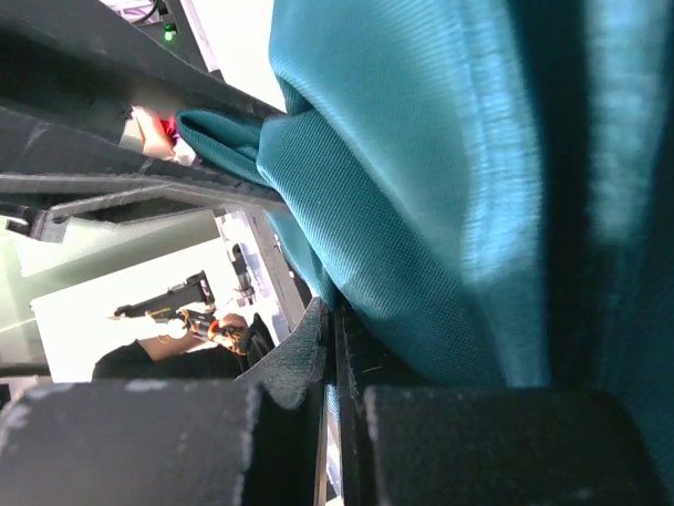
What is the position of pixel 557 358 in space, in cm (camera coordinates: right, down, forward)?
(4.3, 2.0, 8.5)

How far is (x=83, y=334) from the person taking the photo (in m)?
2.086

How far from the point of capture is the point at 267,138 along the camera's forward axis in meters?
0.121

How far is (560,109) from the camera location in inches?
2.79

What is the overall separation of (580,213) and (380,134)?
0.140 ft

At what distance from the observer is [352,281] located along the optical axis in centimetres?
10.6

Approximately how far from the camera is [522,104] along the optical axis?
73 mm

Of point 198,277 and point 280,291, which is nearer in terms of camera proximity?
point 280,291

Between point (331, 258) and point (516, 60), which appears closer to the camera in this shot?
point (516, 60)

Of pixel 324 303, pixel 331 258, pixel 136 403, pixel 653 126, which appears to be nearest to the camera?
pixel 136 403

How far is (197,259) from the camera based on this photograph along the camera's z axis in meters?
2.152

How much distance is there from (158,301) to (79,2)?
3.524ft

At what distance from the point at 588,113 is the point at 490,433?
58 mm

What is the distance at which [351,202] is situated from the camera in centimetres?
10.5

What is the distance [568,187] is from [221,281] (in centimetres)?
108.6

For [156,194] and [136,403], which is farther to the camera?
[156,194]

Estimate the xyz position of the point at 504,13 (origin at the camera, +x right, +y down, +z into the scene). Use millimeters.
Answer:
(27, -38, 69)

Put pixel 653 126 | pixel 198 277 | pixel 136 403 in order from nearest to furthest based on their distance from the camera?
1. pixel 136 403
2. pixel 653 126
3. pixel 198 277

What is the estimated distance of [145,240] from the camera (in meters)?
2.160

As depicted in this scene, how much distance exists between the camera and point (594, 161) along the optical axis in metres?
0.070

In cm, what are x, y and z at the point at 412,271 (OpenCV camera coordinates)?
(1.7, 0.4, 9.9)

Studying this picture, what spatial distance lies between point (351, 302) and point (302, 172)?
35 millimetres

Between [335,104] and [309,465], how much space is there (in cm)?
7.5
